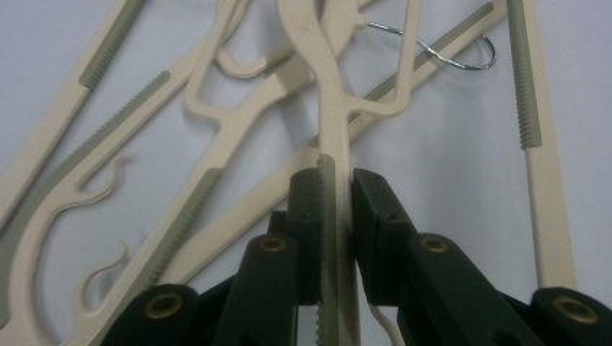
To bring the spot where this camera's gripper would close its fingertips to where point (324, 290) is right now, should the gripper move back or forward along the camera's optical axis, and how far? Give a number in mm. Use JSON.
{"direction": "back", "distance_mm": 30}

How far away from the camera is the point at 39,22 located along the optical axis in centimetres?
15.7

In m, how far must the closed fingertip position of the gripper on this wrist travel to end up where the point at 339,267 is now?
0.03

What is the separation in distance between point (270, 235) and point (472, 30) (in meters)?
0.18

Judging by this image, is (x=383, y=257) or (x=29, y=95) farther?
(x=29, y=95)

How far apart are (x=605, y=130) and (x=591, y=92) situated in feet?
0.08

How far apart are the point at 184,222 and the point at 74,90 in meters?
0.09

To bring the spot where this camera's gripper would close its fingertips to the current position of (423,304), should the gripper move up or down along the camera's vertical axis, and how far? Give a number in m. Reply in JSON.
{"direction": "down", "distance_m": 0.017}

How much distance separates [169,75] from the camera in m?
0.15

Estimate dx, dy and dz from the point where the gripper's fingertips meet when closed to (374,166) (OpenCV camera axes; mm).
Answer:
(24, -12, 38)

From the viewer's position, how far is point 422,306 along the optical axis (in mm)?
63

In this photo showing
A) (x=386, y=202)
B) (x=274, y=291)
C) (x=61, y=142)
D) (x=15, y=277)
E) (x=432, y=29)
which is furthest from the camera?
(x=432, y=29)

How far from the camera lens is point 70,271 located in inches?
4.74

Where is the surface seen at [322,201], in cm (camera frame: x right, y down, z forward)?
(0.5, 0.8, 9.2)

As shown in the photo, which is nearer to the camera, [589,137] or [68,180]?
[68,180]

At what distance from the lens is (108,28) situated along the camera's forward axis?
0.16m

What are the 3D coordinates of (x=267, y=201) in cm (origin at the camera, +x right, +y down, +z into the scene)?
(-1.6, 1.2, 13.5)

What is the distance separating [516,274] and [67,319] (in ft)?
0.61

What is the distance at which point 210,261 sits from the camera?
12.7 cm

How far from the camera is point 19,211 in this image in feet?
0.41

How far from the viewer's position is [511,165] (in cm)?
16.0

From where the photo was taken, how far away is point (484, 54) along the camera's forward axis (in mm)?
183

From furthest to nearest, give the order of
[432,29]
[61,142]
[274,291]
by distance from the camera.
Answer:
[432,29]
[61,142]
[274,291]

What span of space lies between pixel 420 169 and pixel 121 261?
13.8 cm

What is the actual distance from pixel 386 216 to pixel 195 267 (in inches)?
3.34

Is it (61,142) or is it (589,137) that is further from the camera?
(589,137)

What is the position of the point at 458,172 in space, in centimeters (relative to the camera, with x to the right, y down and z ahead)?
(7.6, -0.1, 15.4)
